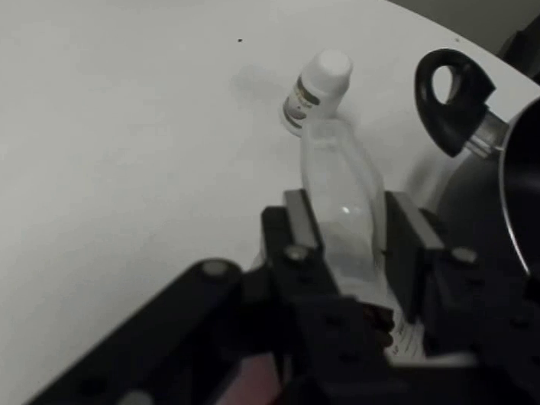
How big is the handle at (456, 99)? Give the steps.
Physical span: about 7.1 cm
Edge pixels: (441, 49), (471, 149)
Apparent span = sqrt((471 - 441)^2 + (149 - 49)^2) = 104 px
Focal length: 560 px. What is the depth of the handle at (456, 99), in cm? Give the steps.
Depth = focal length * physical span / apparent span = 560 * 7.1 / 104 = 38.2 cm
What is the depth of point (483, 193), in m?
0.36
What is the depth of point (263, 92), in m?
0.47
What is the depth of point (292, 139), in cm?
45.3
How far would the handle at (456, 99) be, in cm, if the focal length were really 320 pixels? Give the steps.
Depth = focal length * physical span / apparent span = 320 * 7.1 / 104 = 21.8 cm
